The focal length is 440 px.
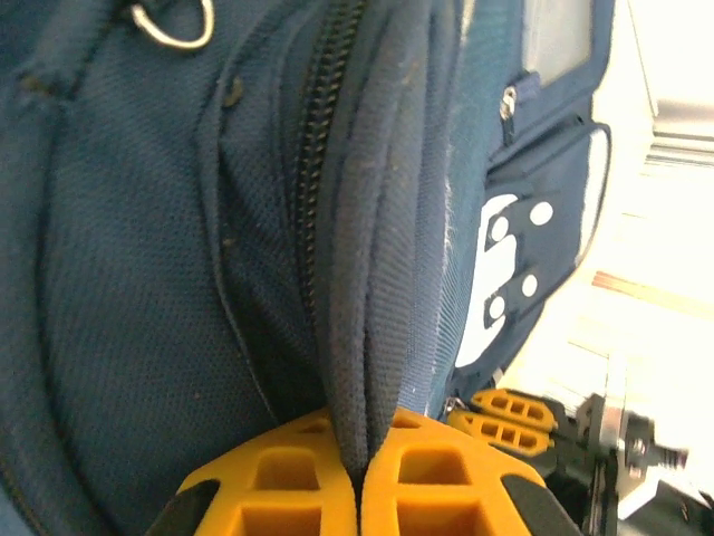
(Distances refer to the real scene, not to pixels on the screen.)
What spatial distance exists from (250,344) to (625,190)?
72.4 cm

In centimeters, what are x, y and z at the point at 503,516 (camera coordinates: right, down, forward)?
(1.9, 3.1, 5.4)

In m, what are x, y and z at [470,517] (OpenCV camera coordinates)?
(0.016, 0.034, 0.059)

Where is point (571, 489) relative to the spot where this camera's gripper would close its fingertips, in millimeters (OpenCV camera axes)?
(118, 87, 146)

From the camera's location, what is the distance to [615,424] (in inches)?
8.71

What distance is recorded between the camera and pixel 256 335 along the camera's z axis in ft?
0.270

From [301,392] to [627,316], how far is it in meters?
0.765

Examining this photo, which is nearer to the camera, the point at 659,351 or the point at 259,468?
the point at 259,468

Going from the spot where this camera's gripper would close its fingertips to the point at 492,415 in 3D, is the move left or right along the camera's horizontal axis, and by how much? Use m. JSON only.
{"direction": "right", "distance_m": 0.083}

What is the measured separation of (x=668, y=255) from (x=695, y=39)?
0.305 metres

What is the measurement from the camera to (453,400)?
0.905ft

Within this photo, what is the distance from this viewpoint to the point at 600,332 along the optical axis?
0.718 metres

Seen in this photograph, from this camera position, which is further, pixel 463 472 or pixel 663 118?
pixel 663 118

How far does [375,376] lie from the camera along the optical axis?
68 mm

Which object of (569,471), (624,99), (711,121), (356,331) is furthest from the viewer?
(711,121)

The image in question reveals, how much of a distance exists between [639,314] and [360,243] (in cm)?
77.8

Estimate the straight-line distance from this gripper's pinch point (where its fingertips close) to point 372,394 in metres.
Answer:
0.028

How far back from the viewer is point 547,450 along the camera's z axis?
24.1cm

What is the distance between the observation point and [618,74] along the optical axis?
48.7cm

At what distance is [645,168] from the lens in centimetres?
73.4

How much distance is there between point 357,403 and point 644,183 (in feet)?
2.755

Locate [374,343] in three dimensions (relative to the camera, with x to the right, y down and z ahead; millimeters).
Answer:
(3, 11, 67)

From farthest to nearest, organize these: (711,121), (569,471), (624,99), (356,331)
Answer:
(711,121)
(624,99)
(569,471)
(356,331)

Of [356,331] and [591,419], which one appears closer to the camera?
[356,331]

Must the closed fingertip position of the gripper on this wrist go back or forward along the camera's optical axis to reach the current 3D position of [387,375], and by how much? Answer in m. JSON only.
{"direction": "back", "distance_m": 0.024}

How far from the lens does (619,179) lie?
0.615 meters

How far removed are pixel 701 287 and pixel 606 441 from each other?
579 millimetres
